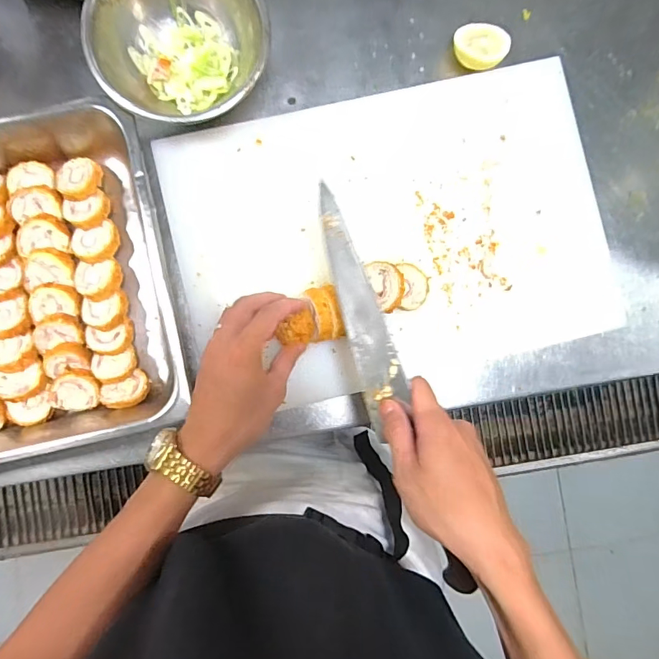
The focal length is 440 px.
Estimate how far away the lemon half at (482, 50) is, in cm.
48.4
